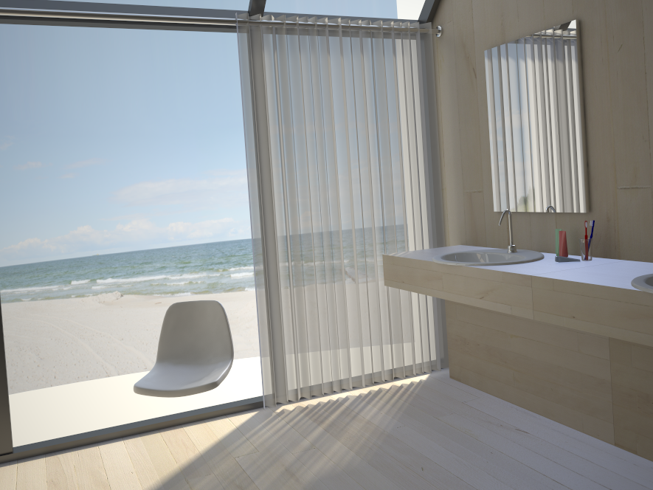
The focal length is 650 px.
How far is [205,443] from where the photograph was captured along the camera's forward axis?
317 cm

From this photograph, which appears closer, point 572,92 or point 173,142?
point 572,92

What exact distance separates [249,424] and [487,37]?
2387mm

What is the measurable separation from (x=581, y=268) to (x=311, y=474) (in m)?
1.39

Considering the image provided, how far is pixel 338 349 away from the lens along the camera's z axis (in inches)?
144

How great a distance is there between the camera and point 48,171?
1255cm

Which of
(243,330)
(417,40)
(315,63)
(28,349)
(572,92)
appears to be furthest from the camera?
(243,330)

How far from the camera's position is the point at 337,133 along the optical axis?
143 inches

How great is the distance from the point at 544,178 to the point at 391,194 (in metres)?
0.91

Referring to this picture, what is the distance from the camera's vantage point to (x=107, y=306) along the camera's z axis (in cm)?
1311

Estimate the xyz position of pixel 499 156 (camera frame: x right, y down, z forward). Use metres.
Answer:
(0.92, -0.47, 3.43)

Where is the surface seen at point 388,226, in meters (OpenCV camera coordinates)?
(0.36, -0.11, 3.79)

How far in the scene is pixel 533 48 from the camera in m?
3.11

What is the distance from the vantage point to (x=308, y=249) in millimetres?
3571

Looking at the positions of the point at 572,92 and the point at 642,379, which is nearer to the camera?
the point at 642,379

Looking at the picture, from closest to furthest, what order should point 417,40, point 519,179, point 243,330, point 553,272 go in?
point 553,272
point 519,179
point 417,40
point 243,330

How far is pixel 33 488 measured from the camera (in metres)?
2.82

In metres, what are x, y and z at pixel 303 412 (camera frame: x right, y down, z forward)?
(-0.12, 0.88, 3.50)

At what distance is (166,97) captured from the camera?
13.2 meters

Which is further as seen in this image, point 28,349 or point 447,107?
point 28,349

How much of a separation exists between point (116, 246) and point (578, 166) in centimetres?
1146

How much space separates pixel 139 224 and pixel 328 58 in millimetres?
10383

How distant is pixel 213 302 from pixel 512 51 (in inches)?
76.5
